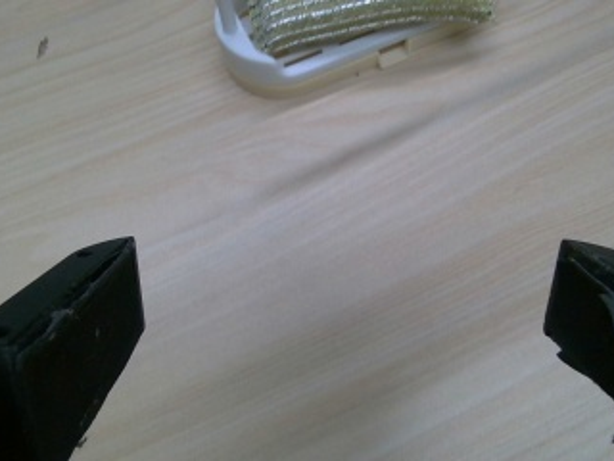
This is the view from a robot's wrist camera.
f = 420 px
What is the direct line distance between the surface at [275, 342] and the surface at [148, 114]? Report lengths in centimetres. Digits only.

14.2

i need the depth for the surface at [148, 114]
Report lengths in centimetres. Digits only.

22.7

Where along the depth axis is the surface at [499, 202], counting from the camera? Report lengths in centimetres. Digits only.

19.8

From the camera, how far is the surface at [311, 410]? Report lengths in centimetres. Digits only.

17.0

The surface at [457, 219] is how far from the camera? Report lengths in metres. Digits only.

0.196

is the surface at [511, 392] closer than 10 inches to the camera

yes

